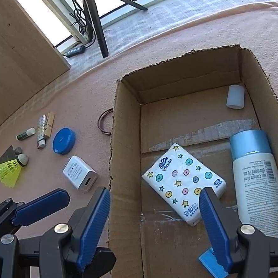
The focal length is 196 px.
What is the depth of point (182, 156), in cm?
20.5
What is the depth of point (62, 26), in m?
0.466
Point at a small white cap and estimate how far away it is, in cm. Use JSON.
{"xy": [235, 97], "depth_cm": 22.1}
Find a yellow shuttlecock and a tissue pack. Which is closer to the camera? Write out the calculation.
Yellow shuttlecock: pixel (11, 169), depth ≈ 33.1 cm
Tissue pack: pixel (182, 182), depth ≈ 18.9 cm
Compare the depths: 18.9 < 33.1
Closer: tissue pack
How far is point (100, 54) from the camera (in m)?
0.415
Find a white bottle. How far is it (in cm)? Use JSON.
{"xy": [258, 183], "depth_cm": 15.6}
